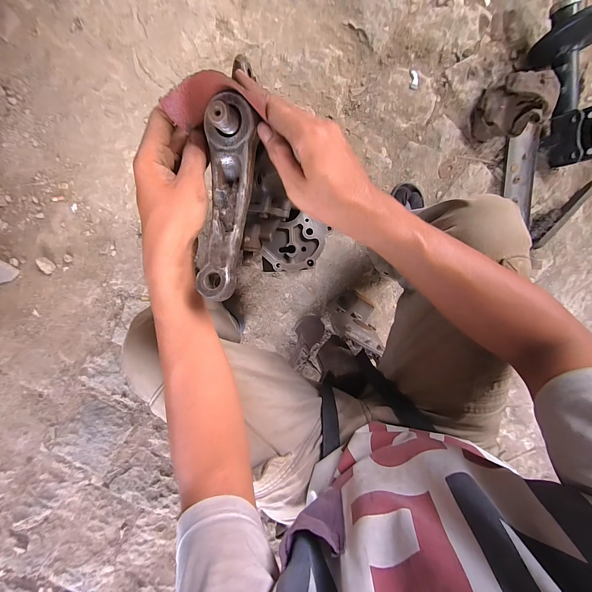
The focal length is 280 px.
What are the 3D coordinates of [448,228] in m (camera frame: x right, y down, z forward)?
(0.184, -0.082, 0.335)

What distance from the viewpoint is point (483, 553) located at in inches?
7.88

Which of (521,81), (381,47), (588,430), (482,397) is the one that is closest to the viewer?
(588,430)

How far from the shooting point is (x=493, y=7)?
0.712 metres

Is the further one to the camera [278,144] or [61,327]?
[61,327]

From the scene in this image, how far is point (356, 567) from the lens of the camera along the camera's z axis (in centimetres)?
21.4

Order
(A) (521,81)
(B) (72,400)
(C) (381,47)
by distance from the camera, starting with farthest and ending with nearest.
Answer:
1. (B) (72,400)
2. (C) (381,47)
3. (A) (521,81)

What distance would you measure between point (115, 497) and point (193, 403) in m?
0.877

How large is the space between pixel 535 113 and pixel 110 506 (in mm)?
1576

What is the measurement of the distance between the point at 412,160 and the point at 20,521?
1.540 meters

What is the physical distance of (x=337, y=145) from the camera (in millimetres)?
227

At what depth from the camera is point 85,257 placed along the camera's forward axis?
0.776 metres

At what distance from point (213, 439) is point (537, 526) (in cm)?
26.5

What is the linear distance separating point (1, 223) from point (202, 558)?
0.967m

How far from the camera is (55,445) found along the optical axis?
80.5 cm

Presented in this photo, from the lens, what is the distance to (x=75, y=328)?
0.794 m

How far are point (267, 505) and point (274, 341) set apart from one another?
47.6cm

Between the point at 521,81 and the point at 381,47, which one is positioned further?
the point at 381,47

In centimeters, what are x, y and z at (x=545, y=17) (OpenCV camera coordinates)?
(63.8, -71.3, 70.7)

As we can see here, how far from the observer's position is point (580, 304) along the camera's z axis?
84.7cm

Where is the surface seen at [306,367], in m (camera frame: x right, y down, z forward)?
(0.032, 0.212, 0.823)

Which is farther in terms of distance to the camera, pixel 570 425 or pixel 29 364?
pixel 29 364

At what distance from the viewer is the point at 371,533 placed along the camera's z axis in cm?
23.4
